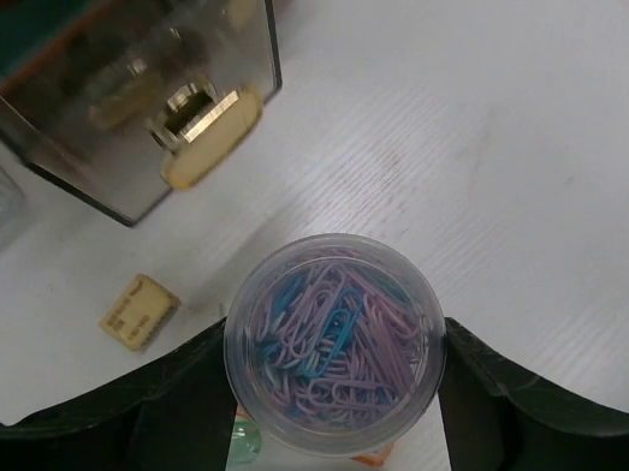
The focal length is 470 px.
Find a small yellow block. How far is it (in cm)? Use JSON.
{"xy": [144, 305], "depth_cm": 23.1}
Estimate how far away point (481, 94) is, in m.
0.273
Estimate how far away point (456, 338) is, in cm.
12.0
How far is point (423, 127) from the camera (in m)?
0.267
